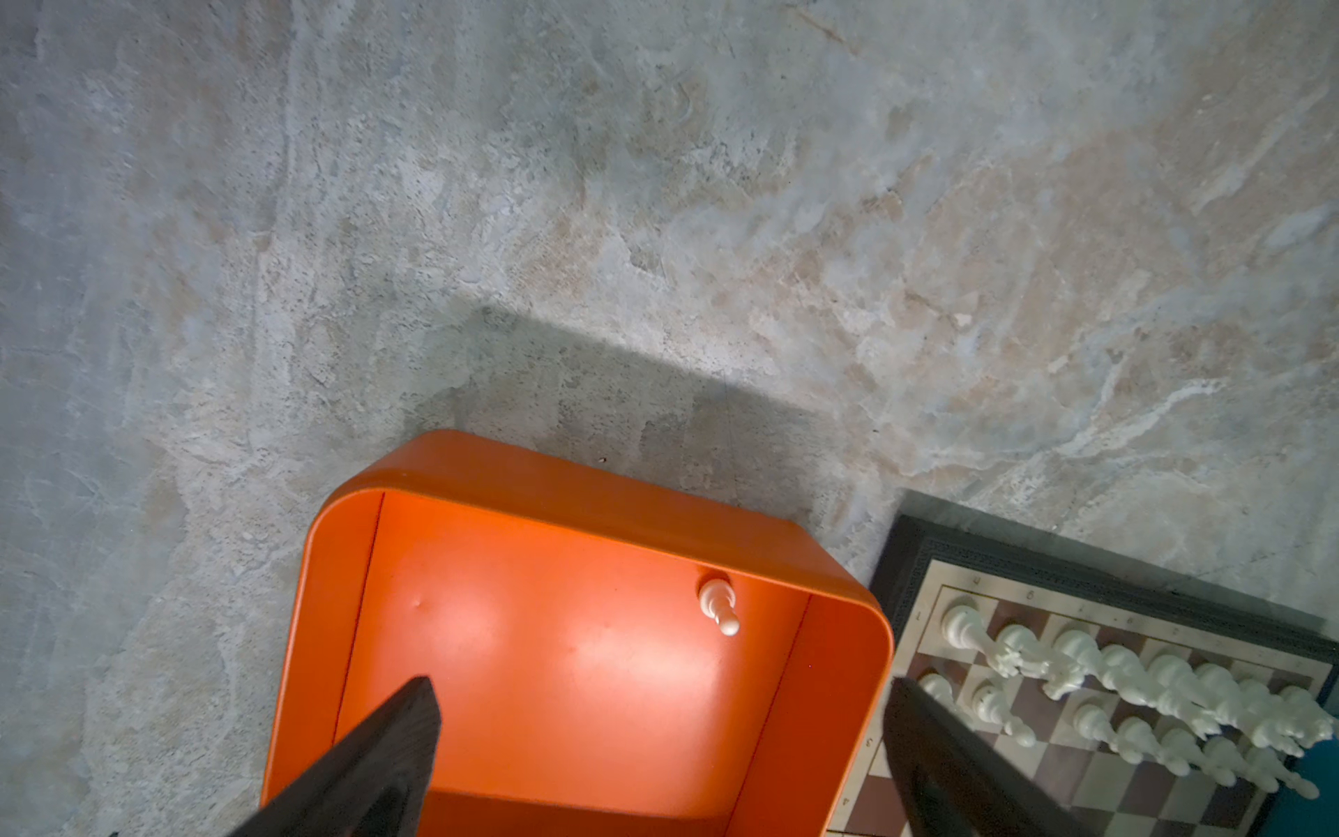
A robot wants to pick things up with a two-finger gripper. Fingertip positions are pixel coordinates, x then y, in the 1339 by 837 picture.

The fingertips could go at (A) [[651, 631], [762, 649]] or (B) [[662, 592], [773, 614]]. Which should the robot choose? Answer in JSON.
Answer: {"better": "B", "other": "misses"}

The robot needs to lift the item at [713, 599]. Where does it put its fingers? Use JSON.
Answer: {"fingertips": [[693, 588], [745, 612]]}

